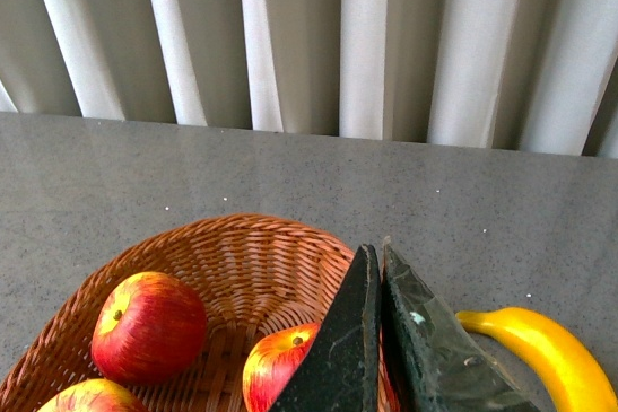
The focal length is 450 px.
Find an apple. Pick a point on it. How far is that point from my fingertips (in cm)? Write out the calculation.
Where the fingertips would meet: pixel (373, 257), depth: about 10.2 cm
Apple: pixel (149, 332), depth: about 28.7 cm
Forward = object depth - fingertip depth = 28.7 - 10.2 = 18.5 cm
Right of the fingertips: about -12.7 cm
Down from the fingertips: about 8.8 cm
Straight-line distance = sqrt(forward^2 + right^2 + down^2) = sqrt(18.5^2 + (-12.7)^2 + 8.8^2) = 24.1 cm
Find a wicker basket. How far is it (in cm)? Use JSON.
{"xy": [268, 274], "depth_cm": 39.8}
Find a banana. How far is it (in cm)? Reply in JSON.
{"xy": [576, 383], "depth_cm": 31.0}
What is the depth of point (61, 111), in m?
0.73
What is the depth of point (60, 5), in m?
0.58
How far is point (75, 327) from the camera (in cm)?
31.5
